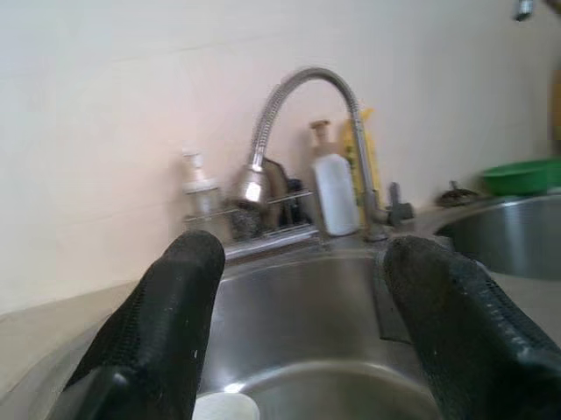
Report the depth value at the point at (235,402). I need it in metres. 0.421 metres
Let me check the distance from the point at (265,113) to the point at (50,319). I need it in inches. 15.0 inches
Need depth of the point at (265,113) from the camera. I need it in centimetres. 40.7 centimetres
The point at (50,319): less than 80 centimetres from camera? Yes
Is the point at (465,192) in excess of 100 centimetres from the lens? No
